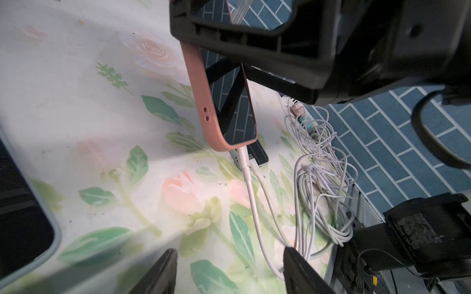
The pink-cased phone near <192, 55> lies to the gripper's left.
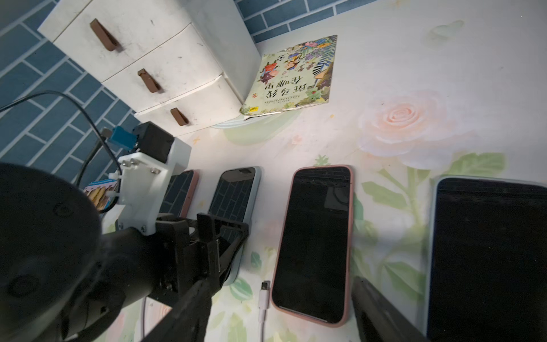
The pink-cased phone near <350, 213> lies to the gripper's right.
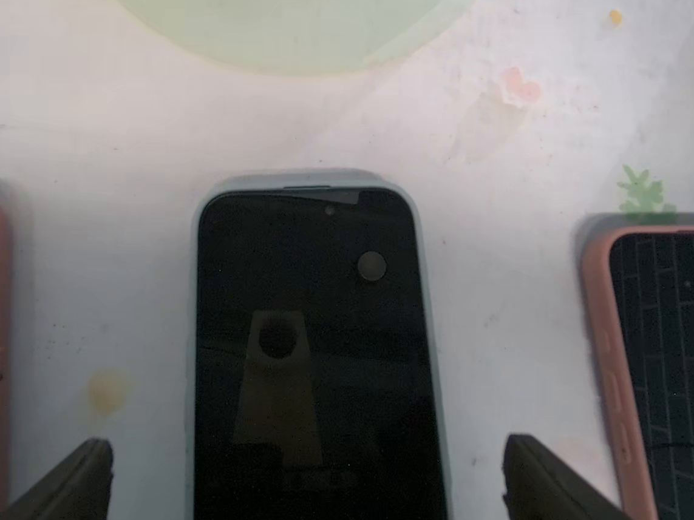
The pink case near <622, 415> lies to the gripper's right.
